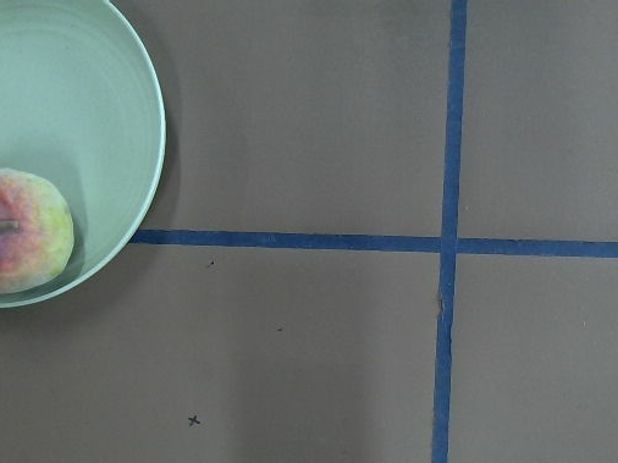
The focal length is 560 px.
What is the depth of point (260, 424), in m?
0.379
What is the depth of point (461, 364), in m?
0.368
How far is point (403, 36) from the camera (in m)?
0.375
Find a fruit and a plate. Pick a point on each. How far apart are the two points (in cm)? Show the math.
Fruit: at (23, 225), depth ≈ 33.0 cm
Plate: at (69, 113), depth ≈ 39.0 cm
Gap in the image plane ≈ 8.5 cm
Depth gap = 39.0 − 33.0 = 6.0 cm
Distance = √(gap in the image plane² + depth gap²) = √(8.5² + 6.0²) = 10.4 cm
